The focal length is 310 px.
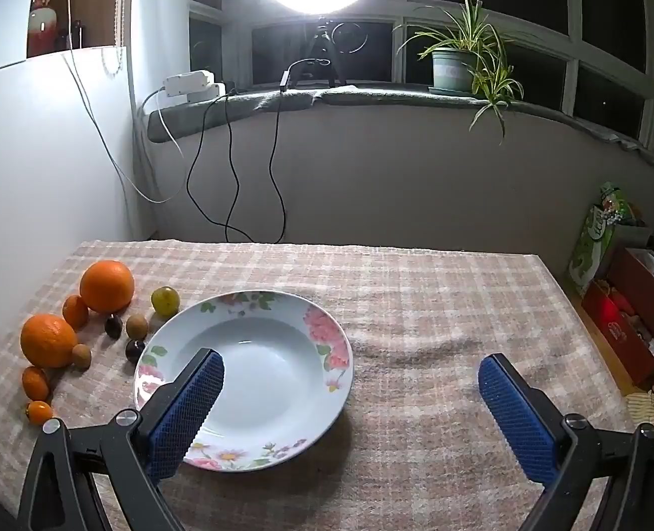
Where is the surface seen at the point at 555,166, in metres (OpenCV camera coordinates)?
(0.538, -0.239, 0.561)

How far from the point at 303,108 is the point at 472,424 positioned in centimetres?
59.9

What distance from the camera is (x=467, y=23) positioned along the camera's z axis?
0.492 metres

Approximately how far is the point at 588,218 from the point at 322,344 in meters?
0.809

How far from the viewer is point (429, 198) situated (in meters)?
0.653

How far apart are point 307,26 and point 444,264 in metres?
1.293

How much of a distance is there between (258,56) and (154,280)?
4.166 feet

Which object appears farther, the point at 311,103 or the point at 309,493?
the point at 311,103

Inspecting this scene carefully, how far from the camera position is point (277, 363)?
0.256 meters

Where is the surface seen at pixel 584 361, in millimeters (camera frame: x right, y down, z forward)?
(255, 98, 218)

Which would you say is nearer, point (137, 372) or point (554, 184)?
point (137, 372)

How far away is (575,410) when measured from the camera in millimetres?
179

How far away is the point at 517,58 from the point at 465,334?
145.8cm

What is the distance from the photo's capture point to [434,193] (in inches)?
25.37

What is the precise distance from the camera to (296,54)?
45.77 inches

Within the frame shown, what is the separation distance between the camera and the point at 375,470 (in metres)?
0.175

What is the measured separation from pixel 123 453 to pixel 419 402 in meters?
0.219

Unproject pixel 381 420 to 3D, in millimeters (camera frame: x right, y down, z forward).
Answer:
(40, 117, 209)

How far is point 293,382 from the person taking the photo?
0.781ft

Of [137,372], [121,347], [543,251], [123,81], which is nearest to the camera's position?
[137,372]

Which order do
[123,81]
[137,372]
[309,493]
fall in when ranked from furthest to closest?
1. [123,81]
2. [137,372]
3. [309,493]

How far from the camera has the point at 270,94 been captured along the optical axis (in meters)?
0.566

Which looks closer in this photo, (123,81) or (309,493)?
(309,493)
